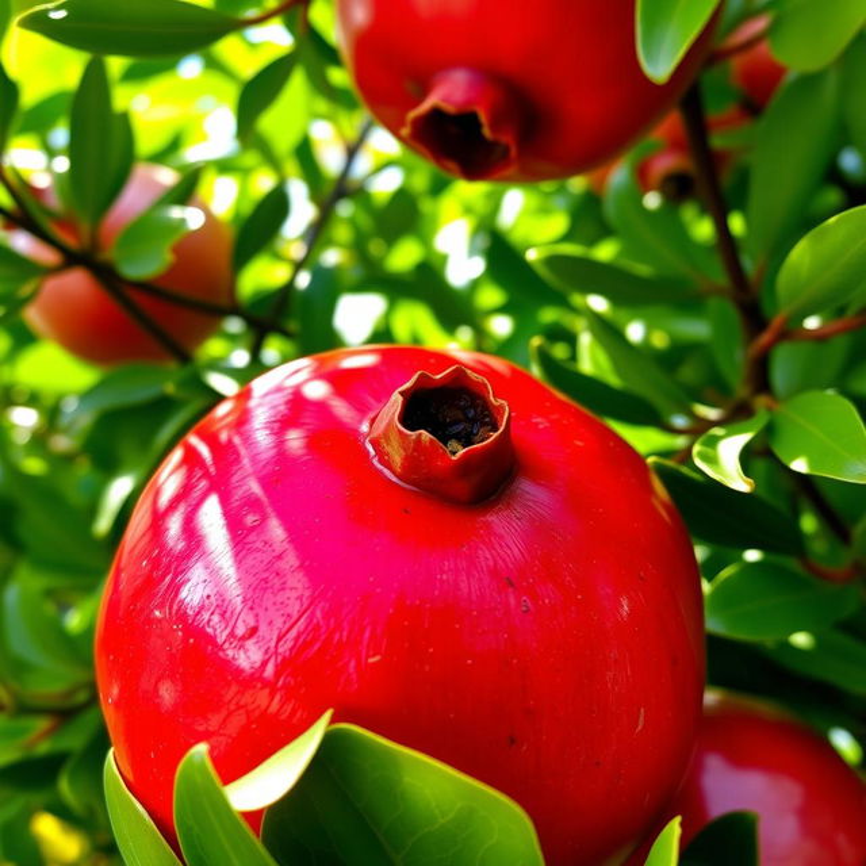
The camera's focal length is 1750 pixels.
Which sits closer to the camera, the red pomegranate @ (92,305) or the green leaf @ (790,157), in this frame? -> the green leaf
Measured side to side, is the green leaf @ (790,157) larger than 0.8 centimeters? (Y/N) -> Y
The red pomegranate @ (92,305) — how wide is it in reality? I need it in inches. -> 2.9 inches
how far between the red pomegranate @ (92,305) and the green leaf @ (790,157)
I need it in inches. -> 9.6 inches
